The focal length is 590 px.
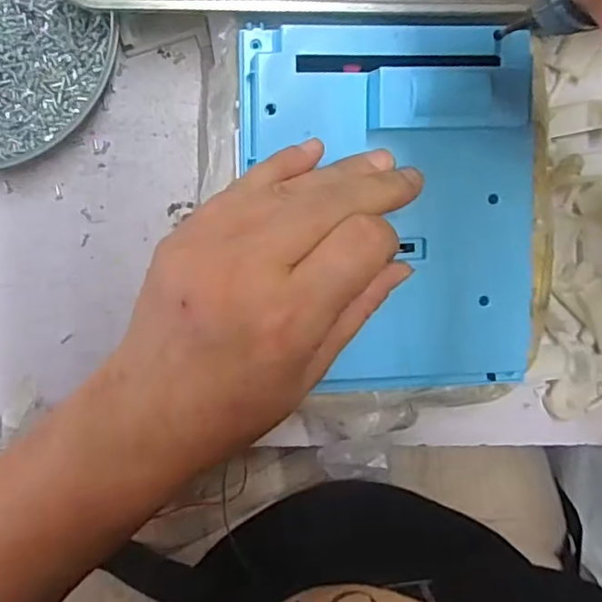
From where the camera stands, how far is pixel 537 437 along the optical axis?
35.3 centimetres

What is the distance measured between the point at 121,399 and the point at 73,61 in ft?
0.52

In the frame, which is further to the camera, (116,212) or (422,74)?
(116,212)

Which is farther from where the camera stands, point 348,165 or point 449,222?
point 449,222

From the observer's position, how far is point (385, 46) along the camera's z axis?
0.23m

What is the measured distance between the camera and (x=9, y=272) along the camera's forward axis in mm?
280

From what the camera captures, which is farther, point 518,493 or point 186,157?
point 518,493

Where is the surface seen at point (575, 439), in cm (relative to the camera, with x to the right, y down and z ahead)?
(14.8, 7.1, 35.6)

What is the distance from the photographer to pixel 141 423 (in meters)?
0.22

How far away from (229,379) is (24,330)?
146mm

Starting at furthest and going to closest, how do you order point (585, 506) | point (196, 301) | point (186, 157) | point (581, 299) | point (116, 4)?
point (585, 506) > point (581, 299) > point (186, 157) > point (116, 4) > point (196, 301)

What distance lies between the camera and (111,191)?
0.924 ft

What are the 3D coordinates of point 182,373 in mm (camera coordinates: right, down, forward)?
(-43, 24, 207)

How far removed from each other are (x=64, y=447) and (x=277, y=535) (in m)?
0.20

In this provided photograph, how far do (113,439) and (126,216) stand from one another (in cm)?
11.5

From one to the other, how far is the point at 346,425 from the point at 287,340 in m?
0.13

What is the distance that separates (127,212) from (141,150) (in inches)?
1.28

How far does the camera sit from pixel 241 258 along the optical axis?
0.19 metres

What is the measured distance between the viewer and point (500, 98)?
0.760 ft

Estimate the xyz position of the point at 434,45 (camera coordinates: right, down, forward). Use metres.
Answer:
(0.055, -0.108, 0.238)

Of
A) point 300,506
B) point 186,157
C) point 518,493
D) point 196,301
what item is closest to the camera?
point 196,301

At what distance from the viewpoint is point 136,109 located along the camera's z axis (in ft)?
0.90

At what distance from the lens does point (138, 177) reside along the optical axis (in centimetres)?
28.3
